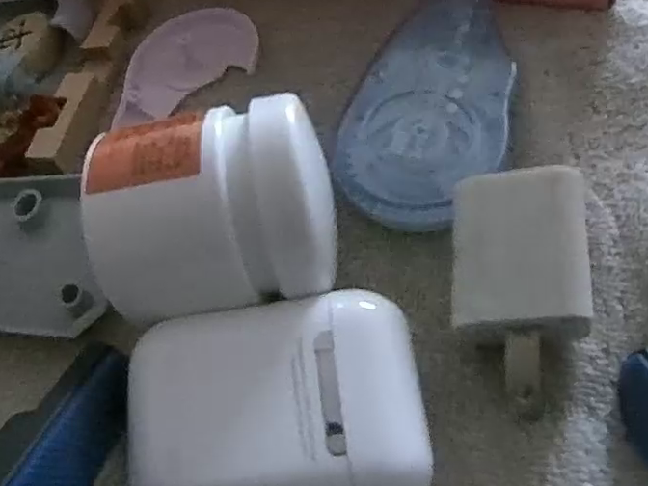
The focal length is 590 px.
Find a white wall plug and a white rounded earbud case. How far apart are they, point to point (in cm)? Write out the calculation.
White wall plug: at (523, 264), depth ≈ 10.3 cm
White rounded earbud case: at (282, 423), depth ≈ 8.9 cm
Gap in the image plane ≈ 4.8 cm
Depth gap = 10.3 - 8.9 = 1.4 cm
Distance = √(gap in the image plane² + depth gap²) = √(4.8² + 1.4²) = 5.0 cm
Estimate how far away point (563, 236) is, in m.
0.10
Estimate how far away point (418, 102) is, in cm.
13.9
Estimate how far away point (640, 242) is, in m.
0.12
